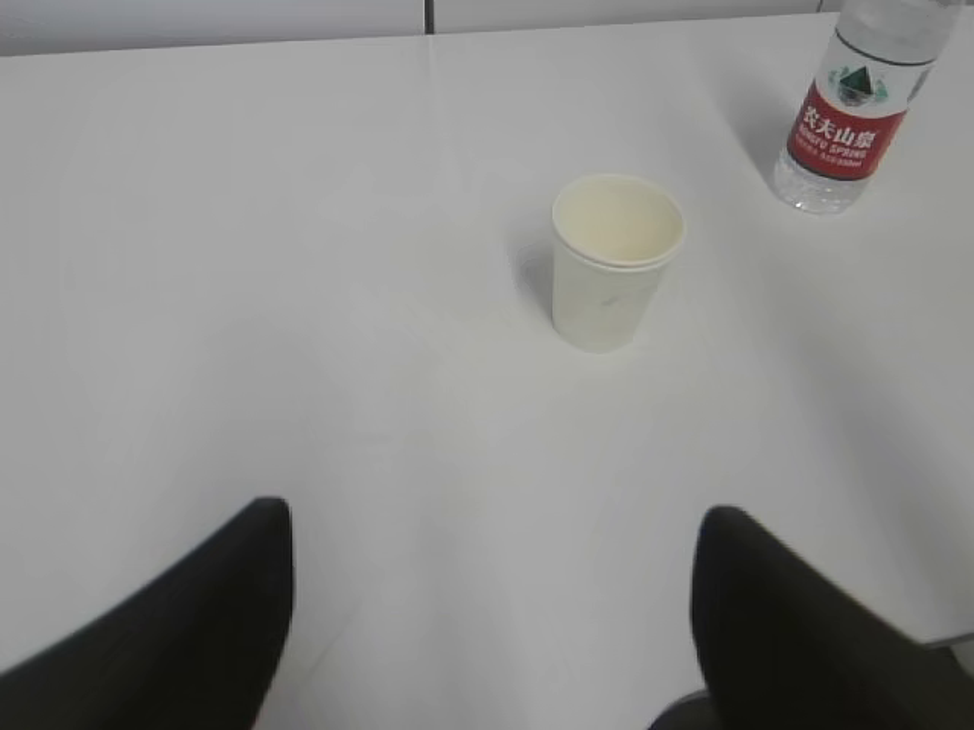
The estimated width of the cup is 0.060 m.
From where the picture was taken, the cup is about 0.424 m away.
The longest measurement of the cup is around 0.098 m.
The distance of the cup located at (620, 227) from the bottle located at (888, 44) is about 0.186 m.
